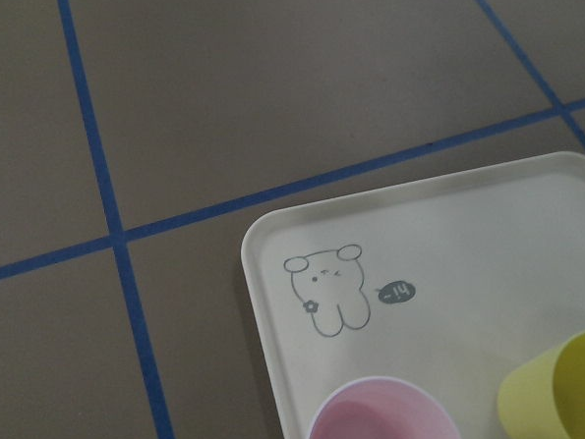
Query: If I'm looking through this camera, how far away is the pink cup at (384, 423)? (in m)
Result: 0.283
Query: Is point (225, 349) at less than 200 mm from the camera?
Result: no
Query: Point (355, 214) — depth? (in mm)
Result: 355
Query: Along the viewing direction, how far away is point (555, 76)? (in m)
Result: 0.433
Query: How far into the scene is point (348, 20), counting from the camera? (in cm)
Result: 44.8
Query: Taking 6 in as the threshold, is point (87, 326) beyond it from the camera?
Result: yes
